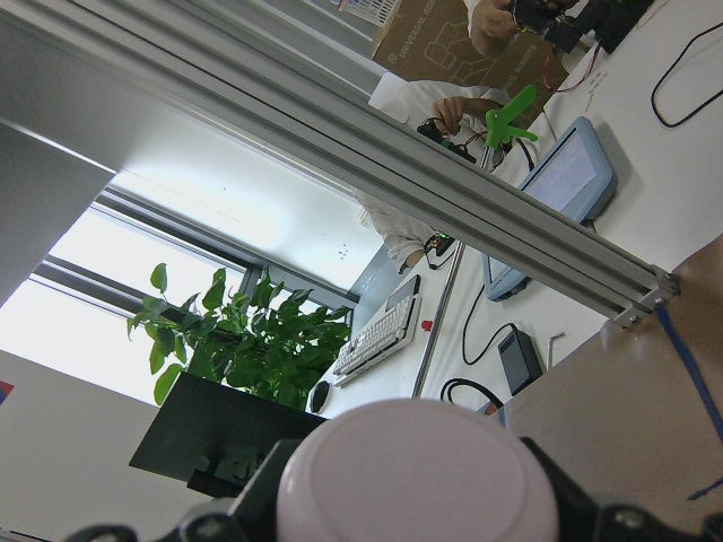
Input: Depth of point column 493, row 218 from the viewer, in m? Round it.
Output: Looks like 0.47 m.
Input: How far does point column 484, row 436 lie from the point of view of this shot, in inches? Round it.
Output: Maybe 5 in.
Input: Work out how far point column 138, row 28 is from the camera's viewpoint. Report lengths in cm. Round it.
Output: Close to 38 cm.
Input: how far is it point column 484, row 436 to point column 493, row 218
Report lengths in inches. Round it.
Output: Looks like 14 in.
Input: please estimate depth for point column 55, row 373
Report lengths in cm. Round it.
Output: Estimated at 254 cm.
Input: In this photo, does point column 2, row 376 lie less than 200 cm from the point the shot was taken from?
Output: nope
